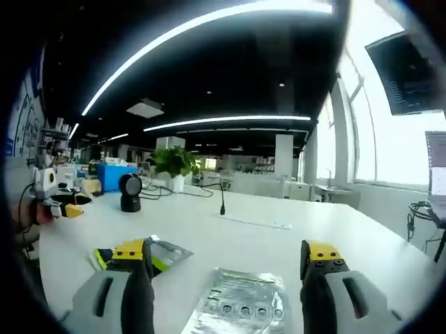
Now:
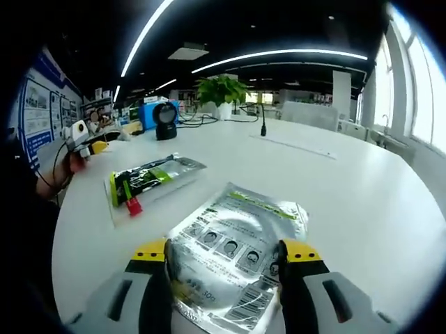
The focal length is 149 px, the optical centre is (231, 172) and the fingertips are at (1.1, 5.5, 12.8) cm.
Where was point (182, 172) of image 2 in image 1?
[175, 260]
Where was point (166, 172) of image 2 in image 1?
[160, 259]
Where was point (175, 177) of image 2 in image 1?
[170, 264]
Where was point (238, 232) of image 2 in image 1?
[245, 300]
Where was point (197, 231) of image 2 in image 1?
[214, 307]
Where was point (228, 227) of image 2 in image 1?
[235, 299]
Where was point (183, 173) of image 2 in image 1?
[175, 260]
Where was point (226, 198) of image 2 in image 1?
[221, 280]
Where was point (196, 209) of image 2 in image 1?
[203, 292]
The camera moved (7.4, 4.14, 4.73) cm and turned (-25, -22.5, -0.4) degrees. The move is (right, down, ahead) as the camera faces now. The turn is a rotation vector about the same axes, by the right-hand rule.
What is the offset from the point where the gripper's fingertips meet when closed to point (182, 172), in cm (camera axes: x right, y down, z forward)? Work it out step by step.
Same point in image 1: (175, 260)
Lens distortion: too large to triangulate
Estimated depth ≈ 21.7 cm
Right of the camera ≈ -7.4 cm
Down from the camera ≈ 0.1 cm
Offset = (right, down, depth) - fingertips = (-7.4, 0.1, 21.7) - (1.1, 5.5, 12.8) = (-8.5, -5.4, 8.9) cm
Between the fingers? no
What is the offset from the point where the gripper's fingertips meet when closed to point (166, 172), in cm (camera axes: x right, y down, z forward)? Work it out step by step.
Same point in image 1: (160, 259)
Lens distortion: too large to triangulate
Estimated depth ≈ 21.7 cm
Right of the camera ≈ -10.3 cm
Down from the camera ≈ 0.1 cm
Offset = (right, down, depth) - fingertips = (-10.3, 0.1, 21.7) - (1.1, 5.5, 12.8) = (-11.4, -5.4, 8.9) cm
Between the fingers? no
